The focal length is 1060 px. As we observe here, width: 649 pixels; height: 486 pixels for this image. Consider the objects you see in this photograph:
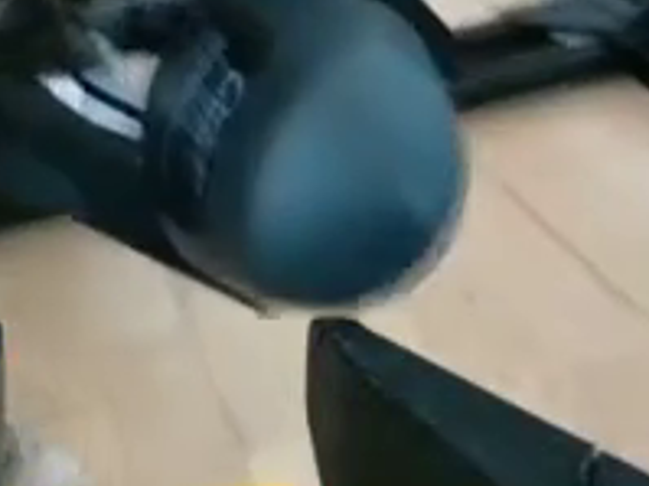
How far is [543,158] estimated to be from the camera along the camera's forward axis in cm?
61.3

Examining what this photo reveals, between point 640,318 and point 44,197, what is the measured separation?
0.370 meters

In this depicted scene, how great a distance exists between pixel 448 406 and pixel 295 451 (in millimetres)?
364

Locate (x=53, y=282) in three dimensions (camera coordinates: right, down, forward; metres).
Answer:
(-0.142, 0.021, 0.546)

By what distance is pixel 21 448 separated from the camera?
1.474 feet

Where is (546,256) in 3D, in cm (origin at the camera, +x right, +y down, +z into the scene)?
(9.9, 0.5, 54.3)

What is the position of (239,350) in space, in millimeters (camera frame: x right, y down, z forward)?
(-41, 49, 497)

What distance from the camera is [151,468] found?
438 millimetres

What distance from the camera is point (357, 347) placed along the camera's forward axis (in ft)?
0.330

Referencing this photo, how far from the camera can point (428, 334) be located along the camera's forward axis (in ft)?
1.641

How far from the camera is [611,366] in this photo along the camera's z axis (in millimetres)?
479

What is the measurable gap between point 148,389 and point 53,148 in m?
0.311

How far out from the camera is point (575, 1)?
27.69 inches

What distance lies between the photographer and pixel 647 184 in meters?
0.586

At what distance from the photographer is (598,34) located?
2.212 ft
